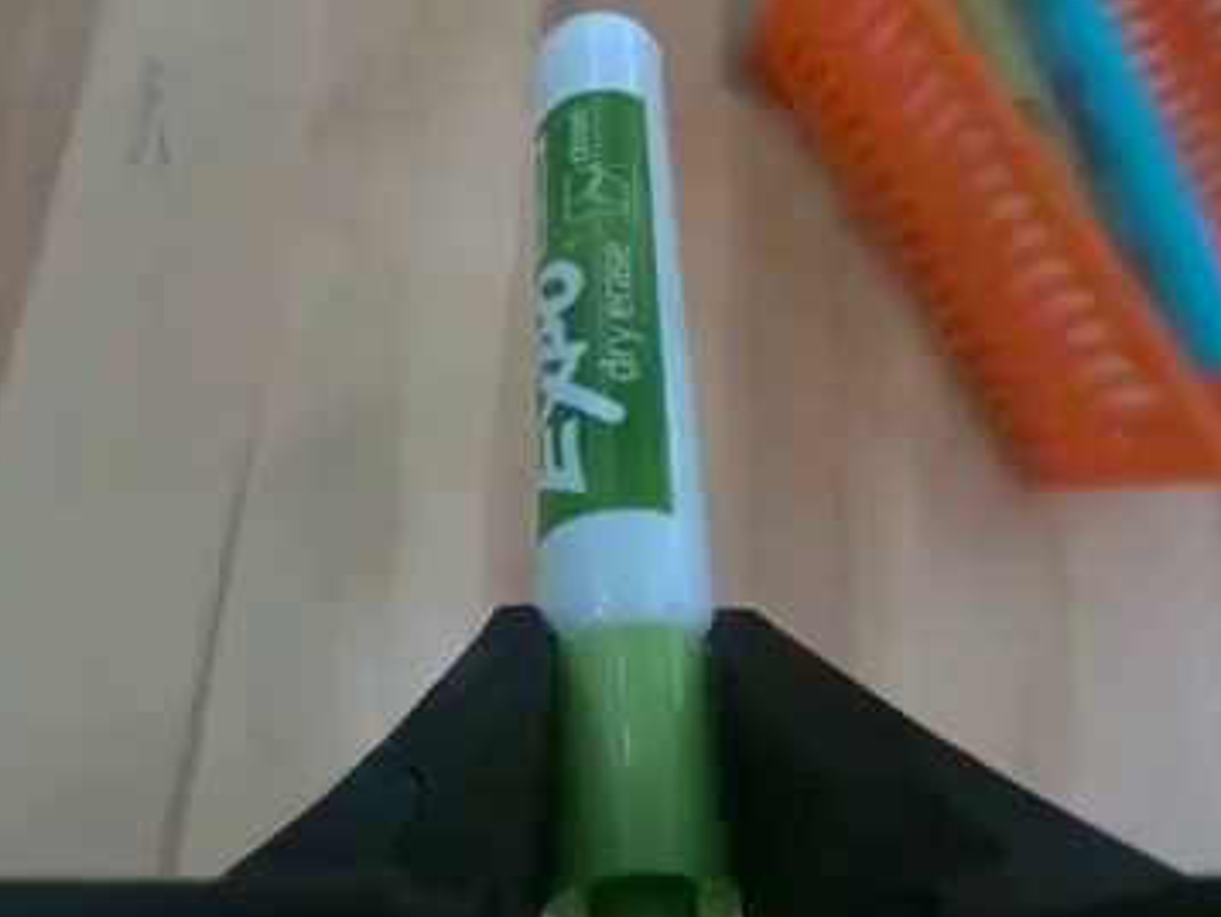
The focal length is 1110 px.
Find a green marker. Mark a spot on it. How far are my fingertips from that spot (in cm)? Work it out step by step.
Where the fingertips would meet: at (633, 646), depth ≈ 10.9 cm
Green marker: at (644, 881), depth ≈ 8.8 cm
Forward = object depth - fingertip depth = 8.8 - 10.9 = -2.1 cm
Right of the fingertips ≈ -0.1 cm
Down from the fingertips ≈ 1.5 cm
Distance = √(forward² + right² + down²) = √((-2.1)² + (-0.1)² + 1.5²) = 2.6 cm
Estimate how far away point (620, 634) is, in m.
0.097
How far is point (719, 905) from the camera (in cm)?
9.0
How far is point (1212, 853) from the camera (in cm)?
23.2
